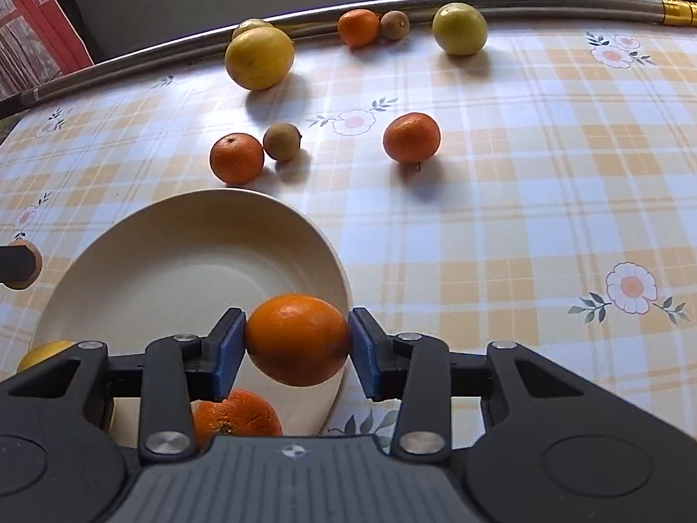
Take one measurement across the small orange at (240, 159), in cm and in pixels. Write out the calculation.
Physical span ~ 3.8 cm
Edge pixels: (209, 159), (264, 159)
Span in pixels = 264 - 209 = 55 px
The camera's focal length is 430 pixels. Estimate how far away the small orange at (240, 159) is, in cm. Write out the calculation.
Depth = focal length * physical span / span in pixels = 430 * 3.8 / 55 = 29.7 cm
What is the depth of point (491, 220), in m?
0.224
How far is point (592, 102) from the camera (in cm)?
25.4
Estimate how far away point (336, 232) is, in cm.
25.2
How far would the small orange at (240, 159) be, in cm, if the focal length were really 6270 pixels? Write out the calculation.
Depth = focal length * physical span / span in pixels = 6270 * 3.8 / 55 = 433.2 cm
